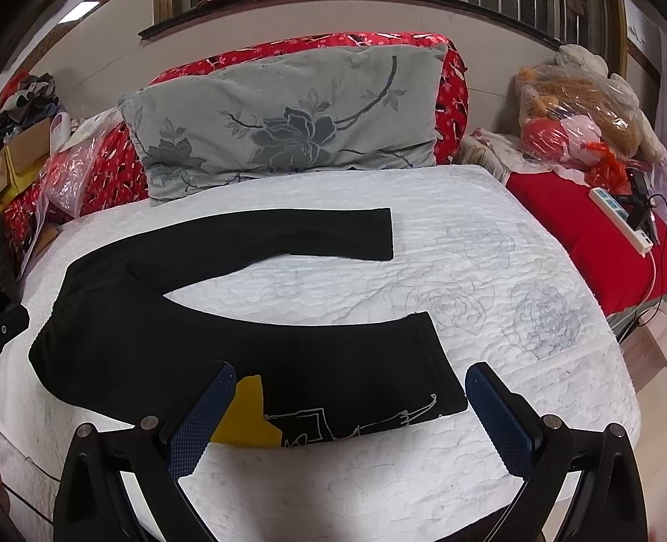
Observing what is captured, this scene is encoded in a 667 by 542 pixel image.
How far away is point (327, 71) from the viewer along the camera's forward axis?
39.6 cm

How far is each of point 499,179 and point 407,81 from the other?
0.383 metres

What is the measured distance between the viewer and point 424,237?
34.1 centimetres

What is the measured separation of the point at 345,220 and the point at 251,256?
0.126 m

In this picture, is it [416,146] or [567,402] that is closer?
[567,402]

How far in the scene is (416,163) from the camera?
0.522 m

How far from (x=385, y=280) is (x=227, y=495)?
258 mm

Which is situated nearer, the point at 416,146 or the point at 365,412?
the point at 365,412

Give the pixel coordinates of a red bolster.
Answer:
(298, 47)

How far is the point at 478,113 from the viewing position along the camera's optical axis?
30.40 inches

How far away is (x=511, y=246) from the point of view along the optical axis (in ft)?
1.044

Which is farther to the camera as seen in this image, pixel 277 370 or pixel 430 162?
pixel 430 162

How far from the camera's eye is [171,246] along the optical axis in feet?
1.073

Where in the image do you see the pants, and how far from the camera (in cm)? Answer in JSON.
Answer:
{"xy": [171, 328], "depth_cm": 24.3}

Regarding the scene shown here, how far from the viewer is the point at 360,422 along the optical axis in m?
0.185

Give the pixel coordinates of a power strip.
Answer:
(618, 212)

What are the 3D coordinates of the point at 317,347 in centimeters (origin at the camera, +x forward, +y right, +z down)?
(23.6, -1.5, 6.7)

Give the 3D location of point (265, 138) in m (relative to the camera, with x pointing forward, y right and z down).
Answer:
(0.457, -0.128, -0.246)

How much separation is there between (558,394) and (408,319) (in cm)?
17.0

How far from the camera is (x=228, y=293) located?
288 mm
